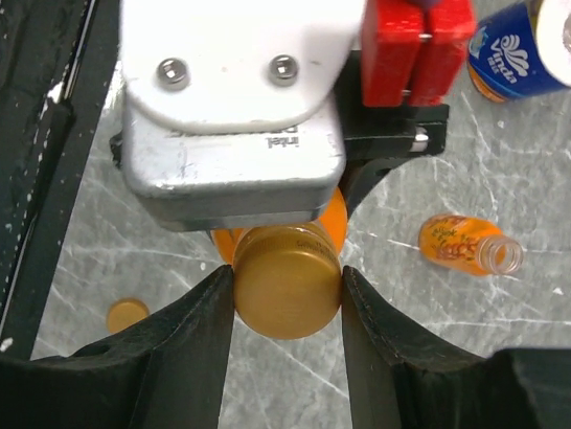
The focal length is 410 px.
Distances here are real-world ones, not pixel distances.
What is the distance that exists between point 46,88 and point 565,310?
2.261ft

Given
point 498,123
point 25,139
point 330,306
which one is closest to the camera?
point 330,306

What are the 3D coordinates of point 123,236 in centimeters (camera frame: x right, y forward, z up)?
(-16.0, 41.3, -2.2)

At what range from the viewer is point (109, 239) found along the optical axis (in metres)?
0.410

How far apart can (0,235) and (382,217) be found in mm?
388

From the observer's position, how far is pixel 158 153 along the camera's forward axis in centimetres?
7.6

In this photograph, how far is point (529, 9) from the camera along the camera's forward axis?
0.397 metres

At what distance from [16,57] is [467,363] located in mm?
441

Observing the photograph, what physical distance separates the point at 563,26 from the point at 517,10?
0.158 feet

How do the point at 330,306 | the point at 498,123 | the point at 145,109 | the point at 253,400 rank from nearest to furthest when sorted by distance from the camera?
the point at 145,109 → the point at 330,306 → the point at 253,400 → the point at 498,123

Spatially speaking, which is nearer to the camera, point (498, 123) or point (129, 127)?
point (129, 127)

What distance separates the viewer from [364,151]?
0.281 feet

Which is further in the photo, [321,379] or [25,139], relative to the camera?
[321,379]

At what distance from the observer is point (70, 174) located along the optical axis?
1.320ft

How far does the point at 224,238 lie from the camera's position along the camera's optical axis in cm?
18.1

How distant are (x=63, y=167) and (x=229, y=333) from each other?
33.7 centimetres

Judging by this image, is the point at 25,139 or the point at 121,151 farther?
the point at 25,139

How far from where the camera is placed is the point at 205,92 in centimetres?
7.6

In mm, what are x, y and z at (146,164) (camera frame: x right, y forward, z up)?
(-25, 75, 9)

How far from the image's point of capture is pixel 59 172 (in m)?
0.400

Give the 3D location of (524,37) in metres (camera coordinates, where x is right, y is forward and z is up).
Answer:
(0.236, 0.398, 0.175)

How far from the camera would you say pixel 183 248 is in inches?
16.85

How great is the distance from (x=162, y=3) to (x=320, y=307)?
103 millimetres
